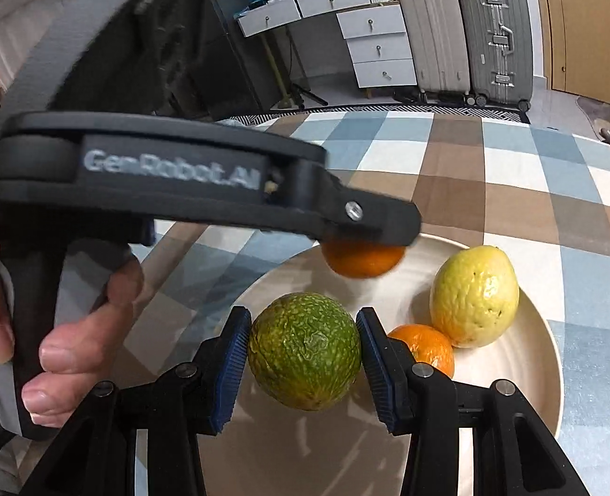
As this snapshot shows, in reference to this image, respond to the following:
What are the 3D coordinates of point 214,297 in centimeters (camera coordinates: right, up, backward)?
(-7.5, -4.1, -22.8)

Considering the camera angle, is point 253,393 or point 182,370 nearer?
point 182,370

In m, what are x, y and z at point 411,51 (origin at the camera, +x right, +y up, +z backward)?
(0.545, 0.999, -1.153)

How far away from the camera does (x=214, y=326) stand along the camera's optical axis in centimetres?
20.7

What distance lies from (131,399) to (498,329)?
15.0cm

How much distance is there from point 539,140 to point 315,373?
34.6 centimetres

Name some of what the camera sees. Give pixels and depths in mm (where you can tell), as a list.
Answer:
- plate (537, 381)
- green fruit (305, 358): 89 mm

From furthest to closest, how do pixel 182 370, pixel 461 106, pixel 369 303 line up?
pixel 461 106 > pixel 369 303 > pixel 182 370

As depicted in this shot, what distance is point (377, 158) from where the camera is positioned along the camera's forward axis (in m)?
0.290

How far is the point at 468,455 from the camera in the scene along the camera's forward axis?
9.7cm

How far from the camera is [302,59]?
1.844m

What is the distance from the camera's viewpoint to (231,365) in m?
0.085

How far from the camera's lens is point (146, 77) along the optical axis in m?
0.079

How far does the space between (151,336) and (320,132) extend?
32.2 centimetres

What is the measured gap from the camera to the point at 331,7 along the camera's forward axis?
3.645ft

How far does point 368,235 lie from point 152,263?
10.61 inches

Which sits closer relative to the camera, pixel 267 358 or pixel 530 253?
pixel 267 358

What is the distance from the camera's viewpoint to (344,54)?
170.1cm
